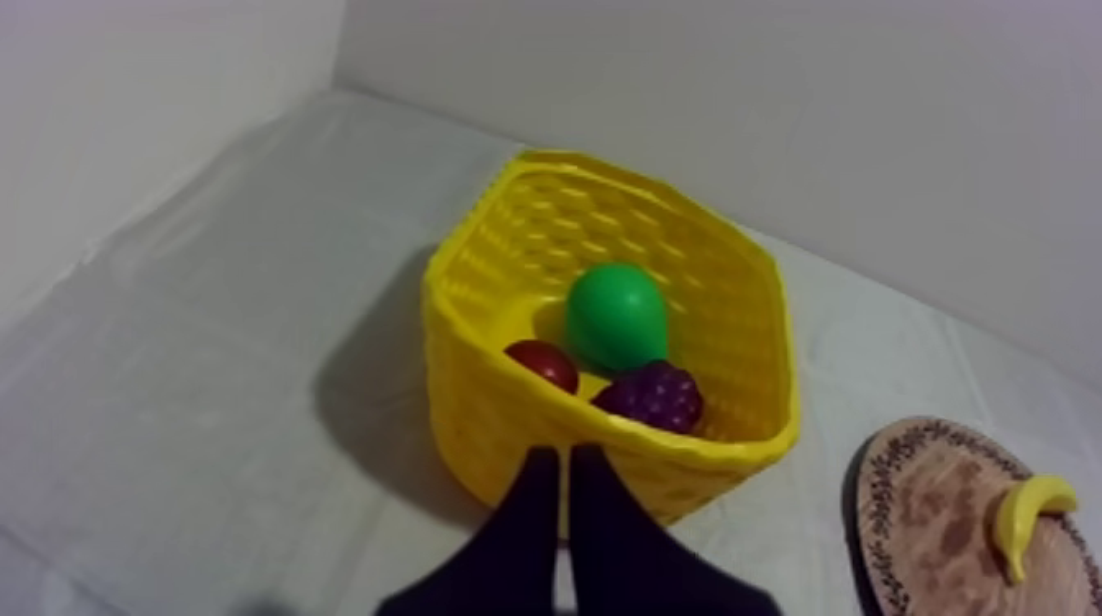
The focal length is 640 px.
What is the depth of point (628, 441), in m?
0.228
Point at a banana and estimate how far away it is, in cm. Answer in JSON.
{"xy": [1042, 495], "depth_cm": 35.8}
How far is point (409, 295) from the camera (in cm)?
41.3
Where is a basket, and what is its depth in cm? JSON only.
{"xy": [571, 215], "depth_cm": 42.2}
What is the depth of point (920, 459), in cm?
37.7
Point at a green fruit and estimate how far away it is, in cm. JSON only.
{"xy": [614, 302], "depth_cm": 37.7}
